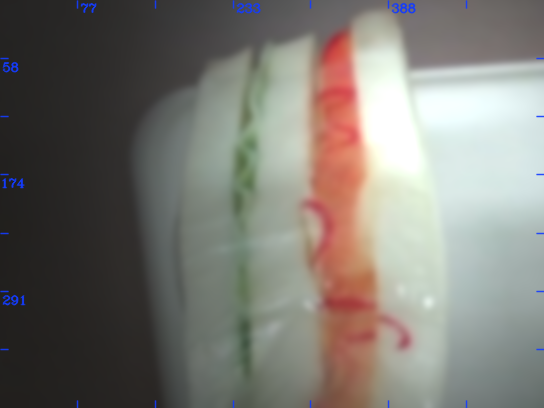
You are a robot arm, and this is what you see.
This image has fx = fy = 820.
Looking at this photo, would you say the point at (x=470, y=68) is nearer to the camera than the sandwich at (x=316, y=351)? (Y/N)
N.
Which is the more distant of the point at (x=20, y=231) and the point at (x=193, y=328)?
The point at (x=20, y=231).
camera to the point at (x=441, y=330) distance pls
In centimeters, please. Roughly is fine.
Around 14 cm.
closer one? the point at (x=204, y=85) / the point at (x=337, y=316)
The point at (x=337, y=316).
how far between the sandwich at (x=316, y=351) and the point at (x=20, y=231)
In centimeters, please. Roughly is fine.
Around 29 cm.
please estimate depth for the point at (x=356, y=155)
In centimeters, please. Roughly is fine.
Around 16 cm.
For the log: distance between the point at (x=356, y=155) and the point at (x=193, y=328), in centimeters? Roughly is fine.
Around 5 cm.
